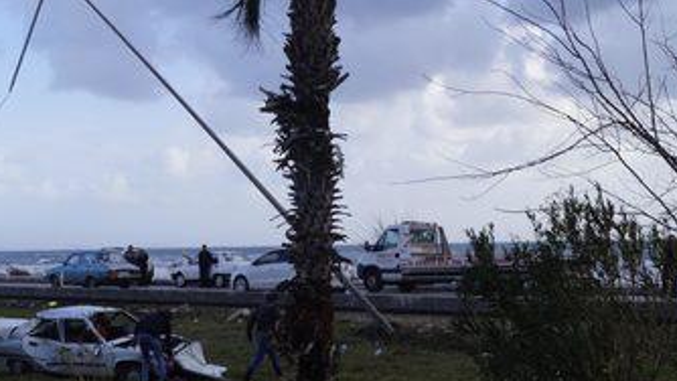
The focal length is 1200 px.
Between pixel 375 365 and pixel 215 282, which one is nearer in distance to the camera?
pixel 375 365

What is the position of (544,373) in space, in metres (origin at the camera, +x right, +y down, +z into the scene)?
(1.84, 1.64, 10.82)

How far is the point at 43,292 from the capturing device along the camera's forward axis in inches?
1561

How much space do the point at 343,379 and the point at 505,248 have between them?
8696mm

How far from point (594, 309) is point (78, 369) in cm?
1255

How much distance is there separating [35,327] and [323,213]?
10010mm

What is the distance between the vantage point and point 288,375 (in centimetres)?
2078

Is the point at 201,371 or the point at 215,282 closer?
the point at 201,371

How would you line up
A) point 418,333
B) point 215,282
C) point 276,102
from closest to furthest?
point 276,102
point 418,333
point 215,282

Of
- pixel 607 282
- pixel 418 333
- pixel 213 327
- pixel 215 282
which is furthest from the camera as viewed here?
pixel 215 282

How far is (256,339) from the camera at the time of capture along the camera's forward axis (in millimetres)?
20963

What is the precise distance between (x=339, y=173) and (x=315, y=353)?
2055 millimetres

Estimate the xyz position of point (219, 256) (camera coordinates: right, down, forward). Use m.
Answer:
(-4.56, 2.53, 46.22)

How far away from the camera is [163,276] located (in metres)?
57.1

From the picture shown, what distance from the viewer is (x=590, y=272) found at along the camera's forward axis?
10857 millimetres

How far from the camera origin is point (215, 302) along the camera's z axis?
3375 centimetres

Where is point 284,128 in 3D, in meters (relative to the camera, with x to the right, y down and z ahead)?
(-0.61, -0.71, 13.71)

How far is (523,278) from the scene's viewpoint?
11.2 meters

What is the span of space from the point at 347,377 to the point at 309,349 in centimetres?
663

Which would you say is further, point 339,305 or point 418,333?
point 339,305

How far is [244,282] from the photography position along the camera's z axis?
1639 inches

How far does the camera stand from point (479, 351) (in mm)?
11673

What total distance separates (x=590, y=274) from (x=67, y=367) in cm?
1261
